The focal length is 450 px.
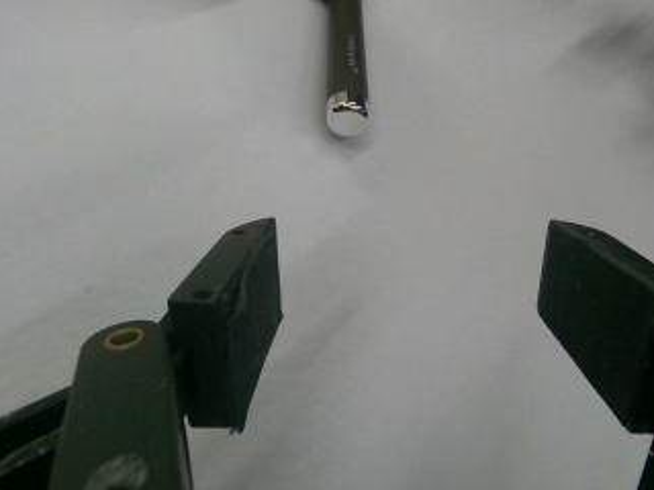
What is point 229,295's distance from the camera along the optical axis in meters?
0.074

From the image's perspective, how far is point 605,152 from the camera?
0.250 metres

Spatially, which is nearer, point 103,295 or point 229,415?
point 229,415

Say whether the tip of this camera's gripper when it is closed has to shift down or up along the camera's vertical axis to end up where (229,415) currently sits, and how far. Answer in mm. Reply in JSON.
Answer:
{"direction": "down", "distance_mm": 26}

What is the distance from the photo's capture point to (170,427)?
0.177 ft

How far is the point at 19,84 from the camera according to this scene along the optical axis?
7.16 inches

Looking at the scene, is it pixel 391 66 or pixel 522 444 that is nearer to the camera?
pixel 522 444

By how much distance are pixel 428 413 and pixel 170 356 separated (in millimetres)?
109

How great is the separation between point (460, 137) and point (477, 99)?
0.037 meters

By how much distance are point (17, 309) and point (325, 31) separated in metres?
0.193

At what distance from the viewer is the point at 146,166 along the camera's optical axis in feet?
0.579

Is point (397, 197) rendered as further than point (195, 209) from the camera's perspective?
Yes

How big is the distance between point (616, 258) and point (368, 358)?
0.096m

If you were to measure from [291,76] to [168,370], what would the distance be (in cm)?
18.3

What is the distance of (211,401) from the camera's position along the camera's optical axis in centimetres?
7.5

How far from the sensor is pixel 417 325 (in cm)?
16.8

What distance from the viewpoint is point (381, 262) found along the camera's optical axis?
0.584 ft

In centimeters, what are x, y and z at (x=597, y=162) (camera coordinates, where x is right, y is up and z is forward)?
(15.7, 4.8, 24.3)

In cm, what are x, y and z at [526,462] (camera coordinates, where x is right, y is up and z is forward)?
(7.0, -7.7, 15.0)

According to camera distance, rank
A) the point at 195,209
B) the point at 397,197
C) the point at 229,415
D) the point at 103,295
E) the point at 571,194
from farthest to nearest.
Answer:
the point at 571,194 > the point at 397,197 > the point at 195,209 > the point at 103,295 > the point at 229,415

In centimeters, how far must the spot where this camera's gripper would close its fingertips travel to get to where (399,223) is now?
8.1

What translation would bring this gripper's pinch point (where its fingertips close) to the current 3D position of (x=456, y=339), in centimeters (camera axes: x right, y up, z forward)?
(3.1, -3.5, 5.8)

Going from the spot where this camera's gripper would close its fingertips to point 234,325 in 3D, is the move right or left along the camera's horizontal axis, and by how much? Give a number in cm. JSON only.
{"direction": "left", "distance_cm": 3.5}

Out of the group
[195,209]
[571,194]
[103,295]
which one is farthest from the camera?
[571,194]

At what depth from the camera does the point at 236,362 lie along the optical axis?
7.6cm

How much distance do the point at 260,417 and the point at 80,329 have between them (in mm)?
62

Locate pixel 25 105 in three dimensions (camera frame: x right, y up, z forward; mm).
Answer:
(-114, 53, 178)
